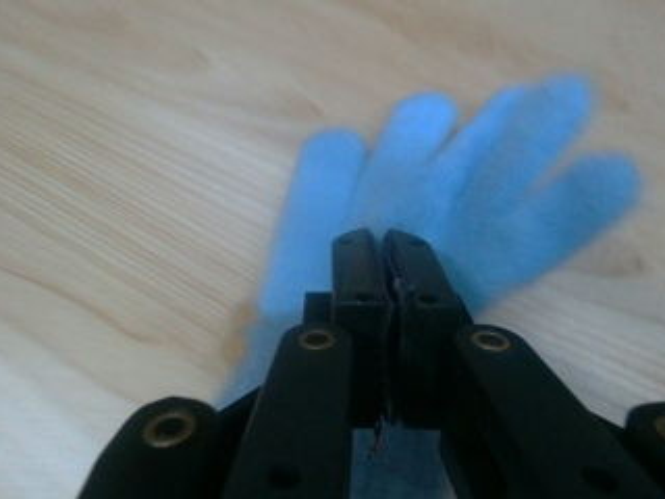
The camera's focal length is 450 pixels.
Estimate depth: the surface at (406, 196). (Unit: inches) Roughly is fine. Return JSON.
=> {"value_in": 5}
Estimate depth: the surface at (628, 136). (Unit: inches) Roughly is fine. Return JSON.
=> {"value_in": 6}
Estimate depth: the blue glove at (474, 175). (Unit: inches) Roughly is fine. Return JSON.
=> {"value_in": 5}
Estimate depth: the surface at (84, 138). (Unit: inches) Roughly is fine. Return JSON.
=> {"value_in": 6}
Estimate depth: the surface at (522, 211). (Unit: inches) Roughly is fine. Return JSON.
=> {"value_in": 5}
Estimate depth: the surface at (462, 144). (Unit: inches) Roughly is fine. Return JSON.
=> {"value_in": 5}
